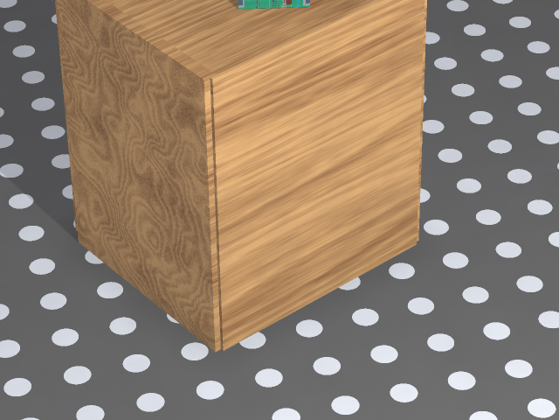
point <46, 81> distance from lens (feet) = 7
point <428, 118> distance from lens (feet) = 7
point <181, 224> distance from lens (feet) = 6
point <53, 108> distance from lens (feet) = 7
point <3, 186> distance from lens (feet) = 7
